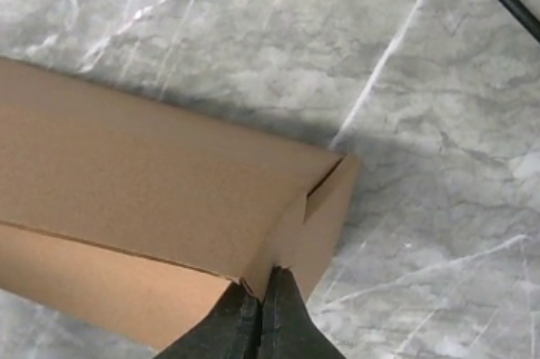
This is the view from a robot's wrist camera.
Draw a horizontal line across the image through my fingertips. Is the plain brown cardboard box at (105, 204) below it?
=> no
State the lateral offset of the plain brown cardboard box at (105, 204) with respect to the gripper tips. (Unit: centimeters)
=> left: 3.7
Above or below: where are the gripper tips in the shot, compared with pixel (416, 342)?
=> above
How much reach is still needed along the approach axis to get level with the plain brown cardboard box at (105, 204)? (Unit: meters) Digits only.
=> 0.011
